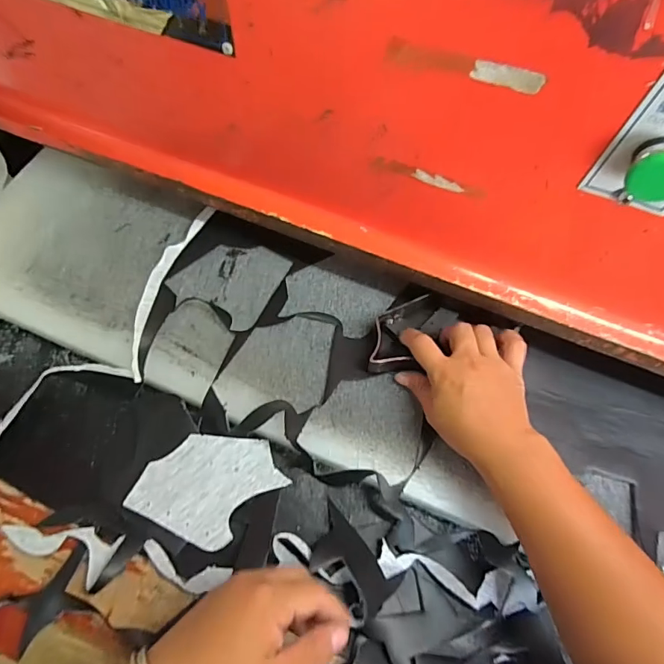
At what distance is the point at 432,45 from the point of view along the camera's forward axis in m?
0.279

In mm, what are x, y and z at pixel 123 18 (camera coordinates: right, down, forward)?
(-158, -238, 344)

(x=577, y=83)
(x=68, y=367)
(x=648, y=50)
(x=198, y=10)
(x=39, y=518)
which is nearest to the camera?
(x=648, y=50)

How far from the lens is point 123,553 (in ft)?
1.286

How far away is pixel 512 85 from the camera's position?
279mm

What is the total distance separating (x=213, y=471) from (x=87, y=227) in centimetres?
31.3

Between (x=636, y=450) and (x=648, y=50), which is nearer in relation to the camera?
(x=648, y=50)

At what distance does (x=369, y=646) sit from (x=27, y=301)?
18.52 inches

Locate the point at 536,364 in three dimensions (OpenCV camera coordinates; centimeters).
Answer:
(20.7, 3.3, 45.8)

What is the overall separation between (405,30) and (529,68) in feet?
0.256

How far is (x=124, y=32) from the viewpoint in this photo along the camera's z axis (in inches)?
14.15

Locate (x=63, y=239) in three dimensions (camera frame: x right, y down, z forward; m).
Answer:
(-0.301, -0.103, 0.508)

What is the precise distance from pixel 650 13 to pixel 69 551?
544 mm

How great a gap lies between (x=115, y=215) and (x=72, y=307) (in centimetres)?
12.2

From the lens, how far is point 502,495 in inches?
14.13

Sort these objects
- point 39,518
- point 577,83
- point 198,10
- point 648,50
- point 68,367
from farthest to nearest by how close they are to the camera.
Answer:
point 68,367 > point 39,518 > point 198,10 > point 577,83 > point 648,50

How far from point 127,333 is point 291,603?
0.306m

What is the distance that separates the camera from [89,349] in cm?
45.8

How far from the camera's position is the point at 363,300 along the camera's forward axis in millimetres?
497

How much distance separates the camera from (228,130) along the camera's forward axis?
1.318ft

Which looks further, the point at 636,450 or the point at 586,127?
the point at 636,450

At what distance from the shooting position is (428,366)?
0.406m
